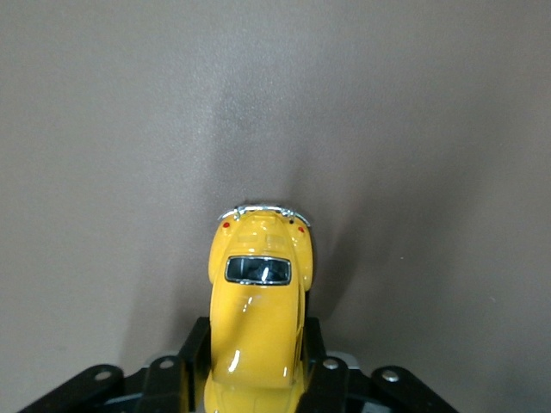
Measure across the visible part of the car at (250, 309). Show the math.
True size ≈ 3.9 cm
Edge pixels: (210, 308), (305, 311)
Size in the image = √((305 - 210)² + (311 - 308)²) = 95 px
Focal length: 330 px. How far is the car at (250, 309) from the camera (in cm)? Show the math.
Depth = focal length · true size / size in the image = 330 · 3.9 / 95 = 13.5 cm
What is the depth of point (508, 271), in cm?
15.8
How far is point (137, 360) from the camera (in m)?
0.169
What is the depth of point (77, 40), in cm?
14.6
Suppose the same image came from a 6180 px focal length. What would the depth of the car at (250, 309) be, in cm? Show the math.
Depth = focal length · true size / size in the image = 6180 · 3.9 / 95 = 253.7 cm
